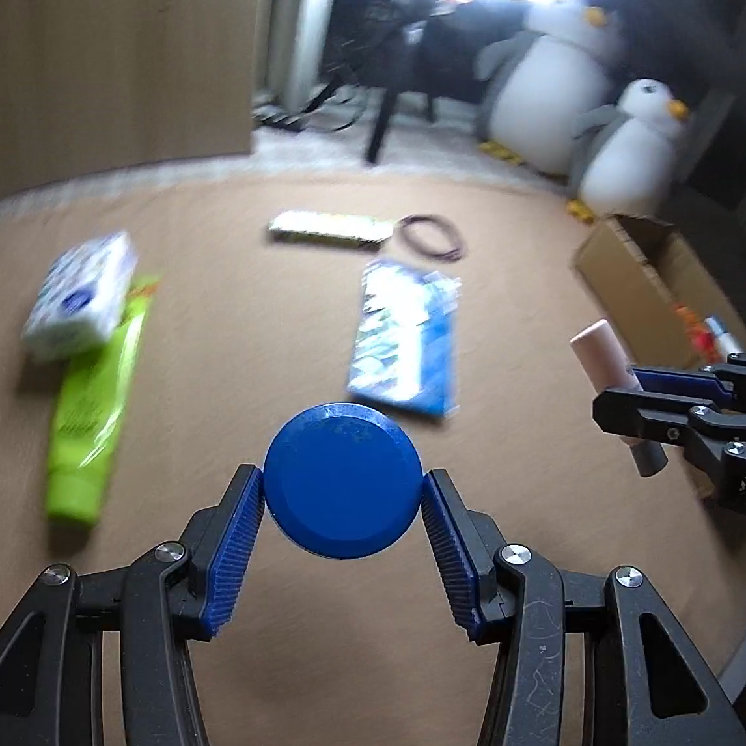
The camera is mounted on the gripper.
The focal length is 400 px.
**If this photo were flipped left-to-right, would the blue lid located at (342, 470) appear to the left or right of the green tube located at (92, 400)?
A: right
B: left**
B: left

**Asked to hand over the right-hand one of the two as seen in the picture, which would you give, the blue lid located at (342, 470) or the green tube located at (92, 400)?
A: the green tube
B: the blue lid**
B: the blue lid

